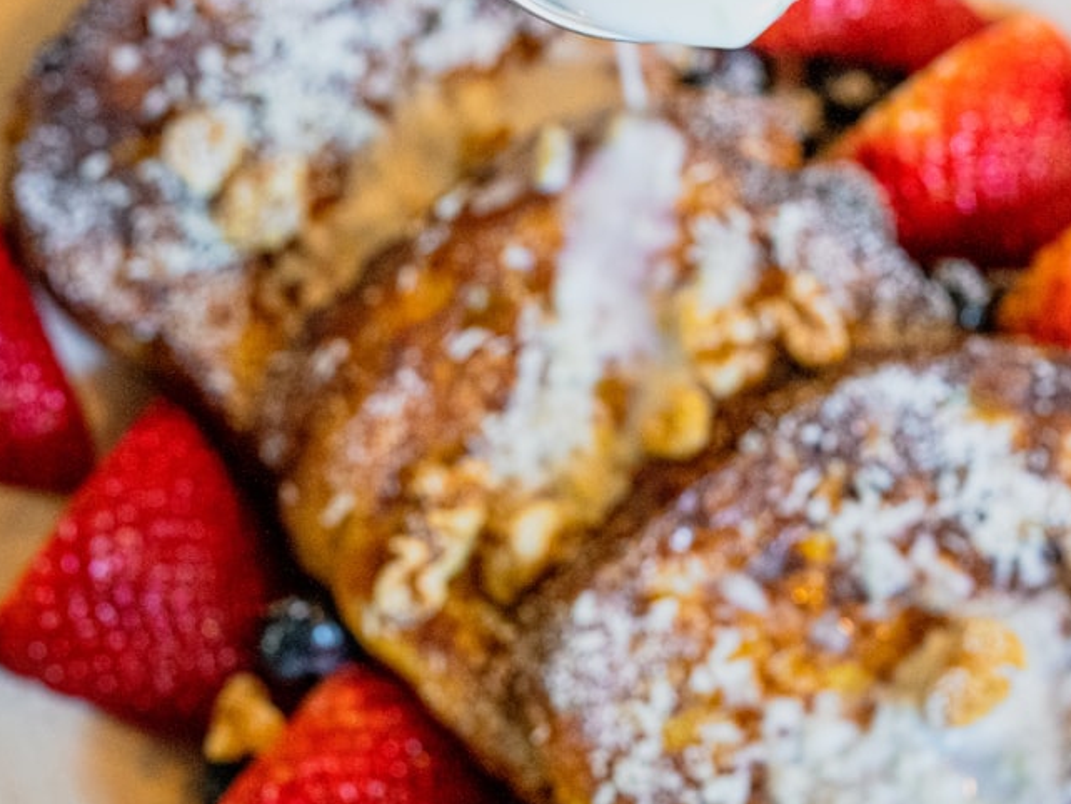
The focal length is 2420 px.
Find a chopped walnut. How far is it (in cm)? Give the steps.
Position in the image: (961, 669)
Edge pixels: (913, 698), (1016, 636)
Span in the image = sqrt((1016 - 913)**2 + (698 - 636)**2) = 120 px
True span ~ 1.6 cm
Distance = focal length * true span / span in the image = 2420 * 1.6 / 120 = 32.3 cm
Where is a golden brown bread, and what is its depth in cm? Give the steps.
Position in the image: (559, 377)
Edge pixels: (316, 572), (846, 167)
Span in the image = sqrt((846 - 316)**2 + (572 - 167)**2) = 667 px
True span ~ 9.5 cm
Distance = focal length * true span / span in the image = 2420 * 9.5 / 667 = 34.5 cm
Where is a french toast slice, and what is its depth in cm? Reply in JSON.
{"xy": [267, 112], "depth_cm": 36.5}
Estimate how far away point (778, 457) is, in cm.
32.9
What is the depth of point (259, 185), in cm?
35.9
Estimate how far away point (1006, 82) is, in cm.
36.5
